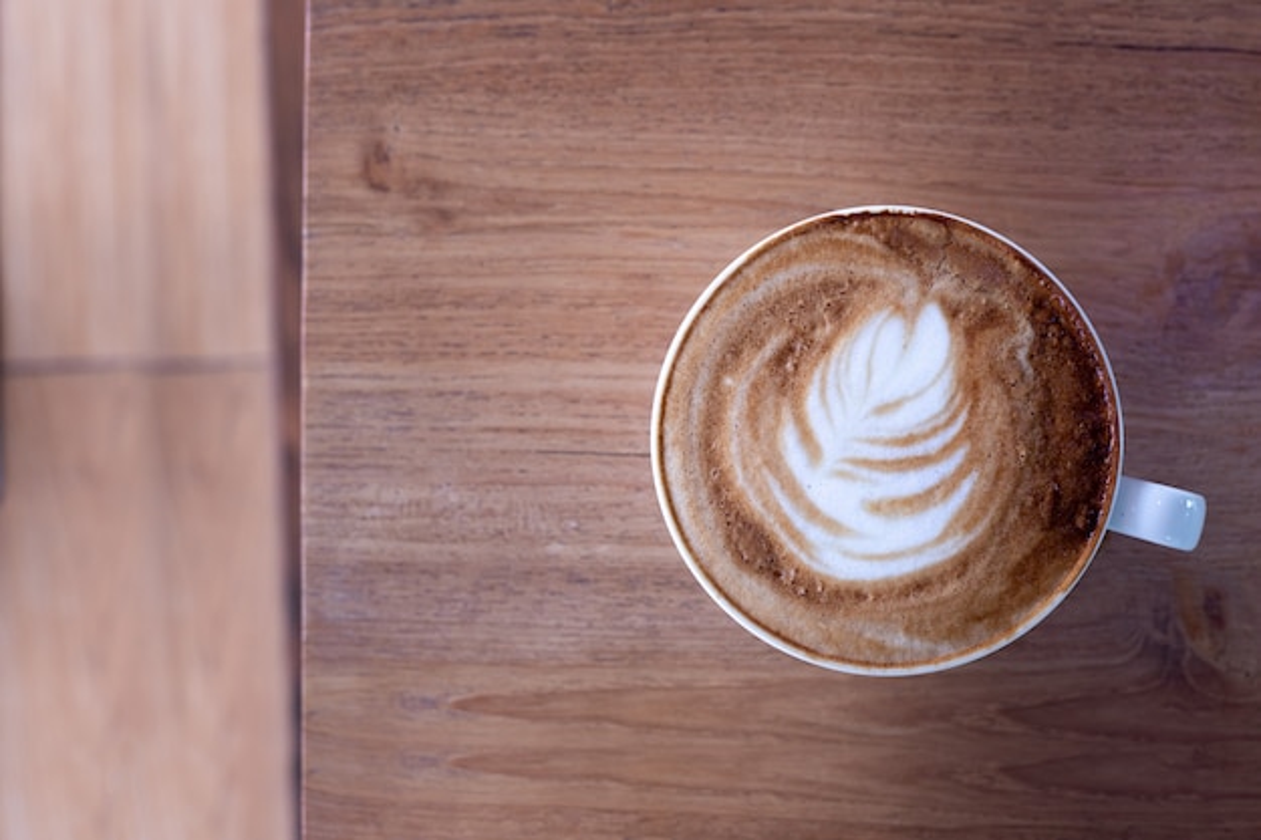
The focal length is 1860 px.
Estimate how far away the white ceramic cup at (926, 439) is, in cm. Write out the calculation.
Endpoints: (678, 551), (1098, 330)
True size ≈ 10.1 cm
Size in the image = √((1098 − 678)² + (551 − 330)²) = 475 px
Distance = focal length × true size ÷ size in the image = 1860 × 10.1 ÷ 475 = 39.5 cm
